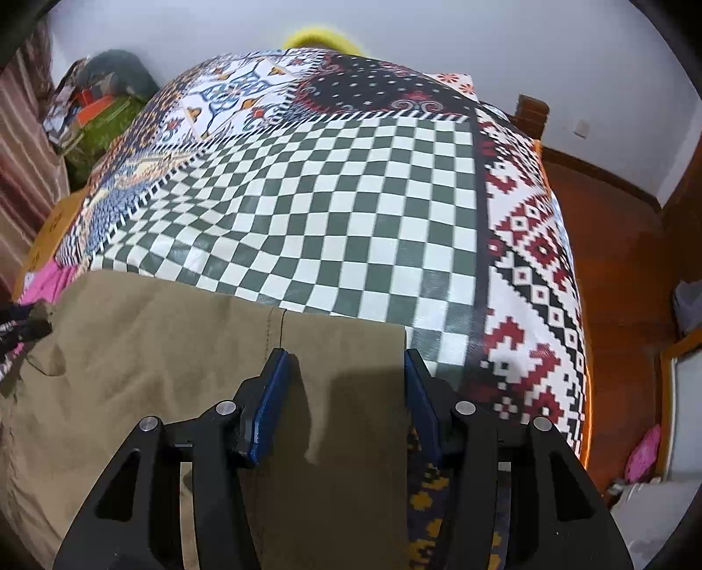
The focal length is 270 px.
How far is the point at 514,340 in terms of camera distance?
0.332 ft

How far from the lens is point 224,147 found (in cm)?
23.6

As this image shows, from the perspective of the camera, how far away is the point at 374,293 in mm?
137

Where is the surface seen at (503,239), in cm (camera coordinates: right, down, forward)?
(8.6, -2.7, 12.5)

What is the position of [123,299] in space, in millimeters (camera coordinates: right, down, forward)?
(-120, 5, 112)

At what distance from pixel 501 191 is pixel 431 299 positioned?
0.084 m

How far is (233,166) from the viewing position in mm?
212

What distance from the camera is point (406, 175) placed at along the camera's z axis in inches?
6.25

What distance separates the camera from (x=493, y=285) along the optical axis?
118mm

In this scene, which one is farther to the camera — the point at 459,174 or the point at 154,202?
the point at 154,202

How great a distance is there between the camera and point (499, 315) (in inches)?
4.34

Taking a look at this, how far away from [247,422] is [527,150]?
0.261 metres

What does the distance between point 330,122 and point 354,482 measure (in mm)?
251

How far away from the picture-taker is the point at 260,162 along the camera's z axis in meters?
0.203

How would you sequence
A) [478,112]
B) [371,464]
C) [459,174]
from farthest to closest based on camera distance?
[478,112]
[459,174]
[371,464]

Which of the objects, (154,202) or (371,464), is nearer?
(371,464)

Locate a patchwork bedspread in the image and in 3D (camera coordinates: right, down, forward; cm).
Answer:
(351, 211), at (0.5, -4.8, 15.8)

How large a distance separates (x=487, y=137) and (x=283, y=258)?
172 millimetres
